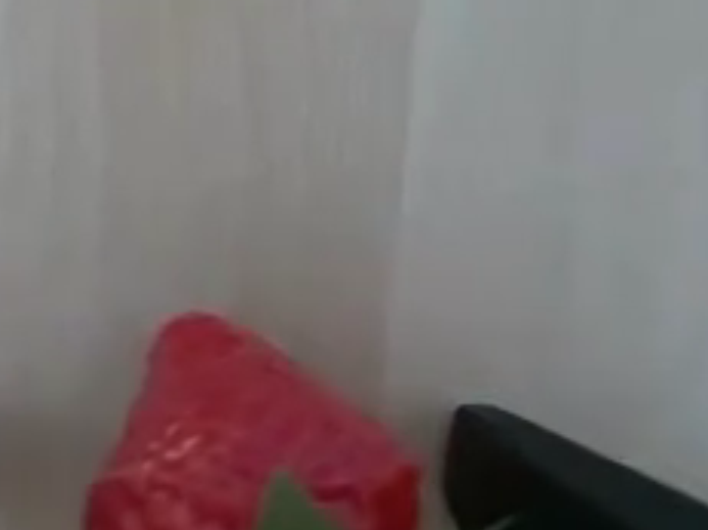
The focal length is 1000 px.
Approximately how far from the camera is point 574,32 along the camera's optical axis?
11.7 cm

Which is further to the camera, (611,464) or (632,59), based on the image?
(632,59)

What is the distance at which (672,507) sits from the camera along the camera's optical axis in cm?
8.7

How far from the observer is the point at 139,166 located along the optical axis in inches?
4.35

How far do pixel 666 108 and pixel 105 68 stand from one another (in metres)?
0.06

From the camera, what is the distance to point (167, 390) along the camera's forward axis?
0.314 ft

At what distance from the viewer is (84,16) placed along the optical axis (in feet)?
0.36

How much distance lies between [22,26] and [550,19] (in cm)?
5.9

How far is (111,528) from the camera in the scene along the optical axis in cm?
8.8

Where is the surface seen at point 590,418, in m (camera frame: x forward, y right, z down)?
(0.114, 0.024, 0.017)

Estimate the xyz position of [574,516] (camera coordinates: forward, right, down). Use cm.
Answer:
(8.8, 1.8, 2.1)

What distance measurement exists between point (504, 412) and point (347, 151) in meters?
0.03

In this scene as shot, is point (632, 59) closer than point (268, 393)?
No

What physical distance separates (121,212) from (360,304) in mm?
29

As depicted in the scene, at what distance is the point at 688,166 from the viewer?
0.384 feet

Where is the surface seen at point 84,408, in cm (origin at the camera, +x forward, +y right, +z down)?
(10.8, -3.0, 1.6)

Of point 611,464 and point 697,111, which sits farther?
point 697,111

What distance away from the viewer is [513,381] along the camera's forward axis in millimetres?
114

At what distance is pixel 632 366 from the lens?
4.53 inches

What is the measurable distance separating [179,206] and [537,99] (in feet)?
0.14
